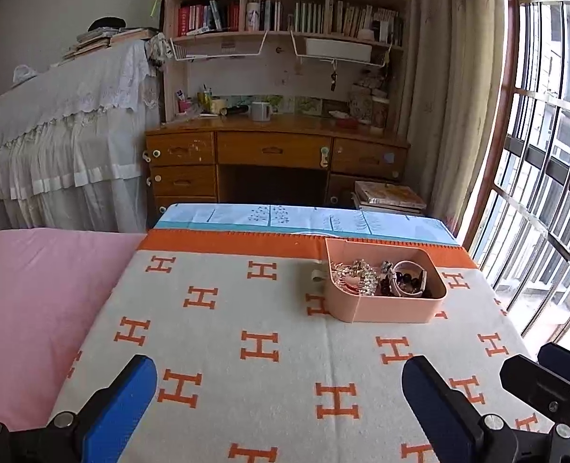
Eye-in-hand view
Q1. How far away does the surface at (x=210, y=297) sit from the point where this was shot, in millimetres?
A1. 402

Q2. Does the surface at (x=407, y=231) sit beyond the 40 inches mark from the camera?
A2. no

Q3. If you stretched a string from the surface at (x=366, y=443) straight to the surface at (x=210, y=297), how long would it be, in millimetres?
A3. 283

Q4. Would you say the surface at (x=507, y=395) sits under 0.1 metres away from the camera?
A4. no

